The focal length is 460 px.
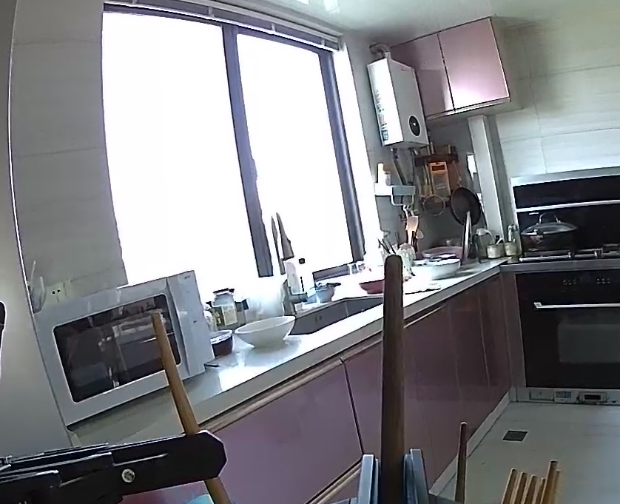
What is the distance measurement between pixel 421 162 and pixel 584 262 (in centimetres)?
110.8

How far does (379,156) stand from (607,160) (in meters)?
1.252

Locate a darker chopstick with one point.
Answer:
[391,408]

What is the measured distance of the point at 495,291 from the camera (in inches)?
82.38

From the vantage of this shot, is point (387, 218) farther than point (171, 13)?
Yes

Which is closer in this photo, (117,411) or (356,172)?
(117,411)

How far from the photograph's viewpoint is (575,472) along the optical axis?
52.33 inches

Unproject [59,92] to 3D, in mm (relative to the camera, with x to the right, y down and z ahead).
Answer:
(-749, -510, 1147)

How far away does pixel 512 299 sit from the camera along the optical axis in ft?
6.703

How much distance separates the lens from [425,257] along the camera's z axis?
220.3 cm

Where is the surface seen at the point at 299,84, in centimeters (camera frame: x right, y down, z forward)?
(-7.9, -85.1, 218.3)

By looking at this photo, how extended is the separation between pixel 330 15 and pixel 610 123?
1.581 metres

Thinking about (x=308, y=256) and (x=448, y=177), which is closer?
(x=308, y=256)

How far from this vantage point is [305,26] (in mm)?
2094

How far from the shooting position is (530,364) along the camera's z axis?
2015mm

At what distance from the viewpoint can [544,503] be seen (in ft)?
0.607

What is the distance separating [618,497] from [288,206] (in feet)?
5.835

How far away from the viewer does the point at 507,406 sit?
2066 millimetres
